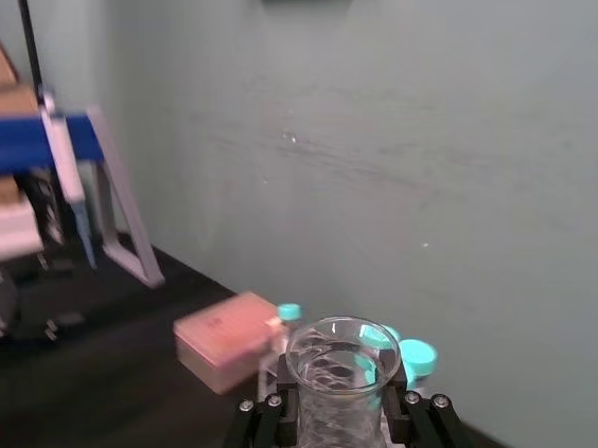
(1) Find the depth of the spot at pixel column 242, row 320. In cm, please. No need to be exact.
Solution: 51 centimeters.
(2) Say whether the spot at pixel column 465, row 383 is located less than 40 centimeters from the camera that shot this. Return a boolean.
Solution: False
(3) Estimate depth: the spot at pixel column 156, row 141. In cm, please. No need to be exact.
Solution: 124 centimeters.
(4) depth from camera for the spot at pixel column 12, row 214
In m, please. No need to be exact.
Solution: 1.59 meters.
